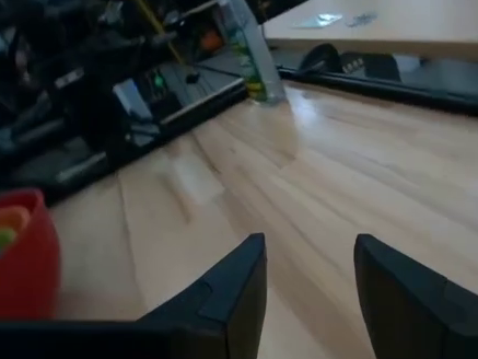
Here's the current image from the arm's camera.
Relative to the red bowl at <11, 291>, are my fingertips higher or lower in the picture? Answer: higher
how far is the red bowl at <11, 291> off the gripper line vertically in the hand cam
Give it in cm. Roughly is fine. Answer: down: 13
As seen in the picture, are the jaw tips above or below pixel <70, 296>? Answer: above
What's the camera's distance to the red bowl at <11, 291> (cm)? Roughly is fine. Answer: 30
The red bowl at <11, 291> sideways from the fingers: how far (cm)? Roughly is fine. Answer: left: 23
